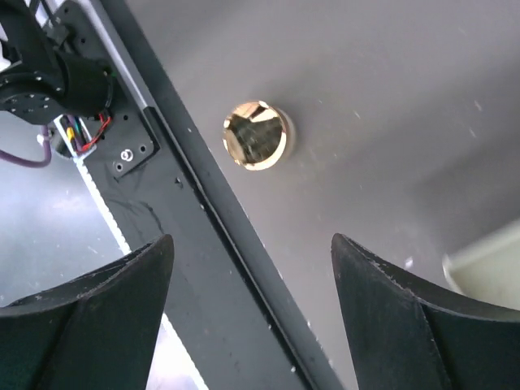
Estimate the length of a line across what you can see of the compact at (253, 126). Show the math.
True size ≈ 5.8 cm
Endpoints: (239, 105), (276, 161)
Size in pixels = √((276 - 239)² + (161 - 105)²) = 67 px
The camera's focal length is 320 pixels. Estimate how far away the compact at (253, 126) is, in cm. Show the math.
Depth = focal length · true size / size in pixels = 320 · 5.8 / 67 = 27.7 cm
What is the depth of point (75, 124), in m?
0.383
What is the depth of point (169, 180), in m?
0.354
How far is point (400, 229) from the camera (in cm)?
28.6
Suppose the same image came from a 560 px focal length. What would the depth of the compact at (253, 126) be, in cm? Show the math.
Depth = focal length · true size / size in pixels = 560 · 5.8 / 67 = 48.5 cm
